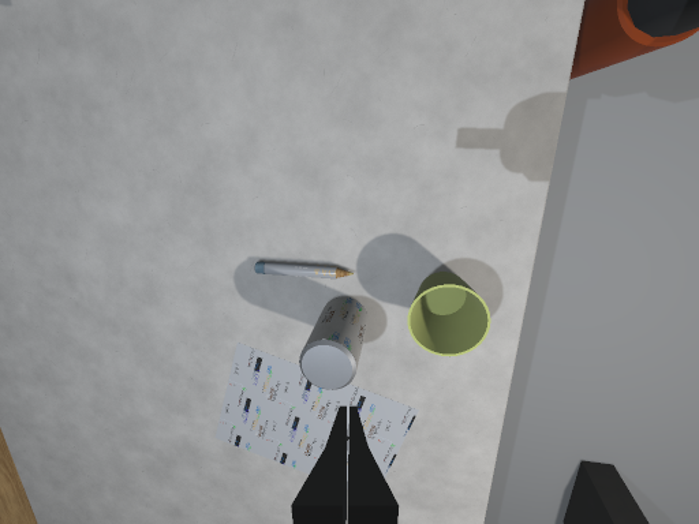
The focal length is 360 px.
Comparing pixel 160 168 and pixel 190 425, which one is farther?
pixel 190 425

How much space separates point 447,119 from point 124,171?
1.413 ft

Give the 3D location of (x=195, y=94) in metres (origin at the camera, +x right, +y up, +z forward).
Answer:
(-0.190, 0.207, 0.452)

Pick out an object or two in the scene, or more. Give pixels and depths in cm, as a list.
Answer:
- cup [448, 315]: 48.7 cm
- marker [301, 270]: 48.9 cm
- can [335, 344]: 39.7 cm

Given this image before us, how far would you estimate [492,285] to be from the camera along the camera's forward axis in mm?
471

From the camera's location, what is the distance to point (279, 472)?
645 mm

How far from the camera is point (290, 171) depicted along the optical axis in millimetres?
464

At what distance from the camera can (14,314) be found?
62.2 cm

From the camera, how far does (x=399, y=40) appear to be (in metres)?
0.397

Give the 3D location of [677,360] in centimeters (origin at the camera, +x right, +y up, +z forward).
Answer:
(111.2, -33.5, 123.5)

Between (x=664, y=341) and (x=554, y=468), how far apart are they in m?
0.651

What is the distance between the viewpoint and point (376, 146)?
1.436 ft

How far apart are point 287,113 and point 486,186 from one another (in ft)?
0.835

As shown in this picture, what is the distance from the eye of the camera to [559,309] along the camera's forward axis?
48.90 inches

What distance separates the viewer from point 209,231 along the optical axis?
1.676 ft

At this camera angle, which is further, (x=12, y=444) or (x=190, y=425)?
(x=12, y=444)

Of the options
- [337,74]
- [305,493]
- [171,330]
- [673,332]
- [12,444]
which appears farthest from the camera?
[673,332]

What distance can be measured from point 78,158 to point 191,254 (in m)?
0.200
